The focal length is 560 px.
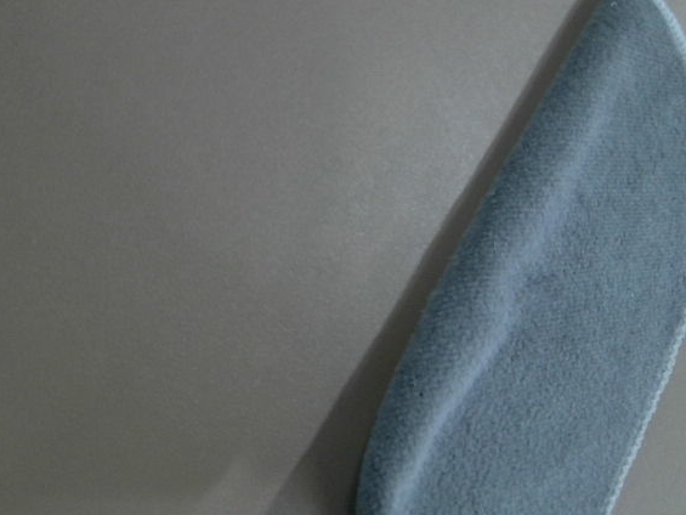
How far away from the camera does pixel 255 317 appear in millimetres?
158

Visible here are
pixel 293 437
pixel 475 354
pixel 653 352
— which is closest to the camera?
pixel 293 437

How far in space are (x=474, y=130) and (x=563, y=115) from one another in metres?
0.040

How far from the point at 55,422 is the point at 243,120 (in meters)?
0.091

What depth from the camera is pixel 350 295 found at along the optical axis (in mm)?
172

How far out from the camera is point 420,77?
18.5 centimetres

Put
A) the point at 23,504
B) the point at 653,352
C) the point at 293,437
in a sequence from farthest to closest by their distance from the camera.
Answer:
1. the point at 653,352
2. the point at 293,437
3. the point at 23,504

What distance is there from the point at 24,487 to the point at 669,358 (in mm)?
235

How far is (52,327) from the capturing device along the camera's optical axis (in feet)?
0.440

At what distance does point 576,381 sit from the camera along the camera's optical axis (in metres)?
0.209

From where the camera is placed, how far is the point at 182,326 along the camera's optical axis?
148 mm

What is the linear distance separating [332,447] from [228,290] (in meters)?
0.057

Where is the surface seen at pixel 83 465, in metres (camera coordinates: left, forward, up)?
(0.063, 0.137, -0.051)

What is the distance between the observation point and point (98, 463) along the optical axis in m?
0.139

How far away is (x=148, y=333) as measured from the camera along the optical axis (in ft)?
0.474

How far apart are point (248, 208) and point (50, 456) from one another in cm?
7.9

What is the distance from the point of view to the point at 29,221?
132mm

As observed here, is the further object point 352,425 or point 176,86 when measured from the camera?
point 352,425

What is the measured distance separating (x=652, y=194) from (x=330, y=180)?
14.4 centimetres

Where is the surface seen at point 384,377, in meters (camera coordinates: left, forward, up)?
(-0.013, 0.178, -0.038)

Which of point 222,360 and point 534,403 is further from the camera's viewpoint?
point 534,403

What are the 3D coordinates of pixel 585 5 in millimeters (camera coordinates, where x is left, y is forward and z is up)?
(-96, 224, 100)

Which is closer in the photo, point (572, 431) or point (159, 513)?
point (159, 513)
